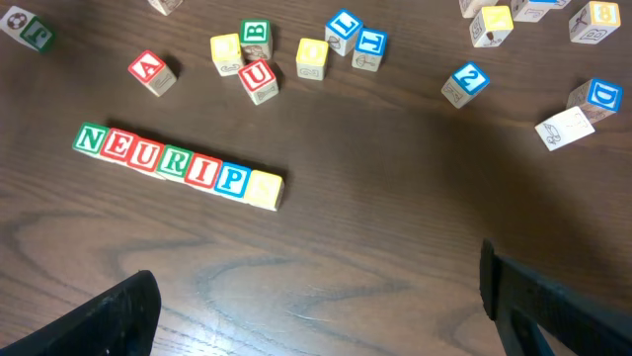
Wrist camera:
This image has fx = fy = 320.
Q1. What advance is still needed to bring the fingertips level with the yellow-bordered cube near (312, 47)? Measure in inches.
A1. 11.2

Q2. The gripper must shift which way to line up with the ball-picture cube near (492, 24), left or right?
A2. right

Q3. would 30 inches of forward travel leave the gripper short of the ball-picture cube near (492, 24)
Yes or no?
A3. no

Q4. vertical gripper-frame offset to the ball-picture cube near (492, 24)? Measure in inches. Count up as positive.
A4. +3.1

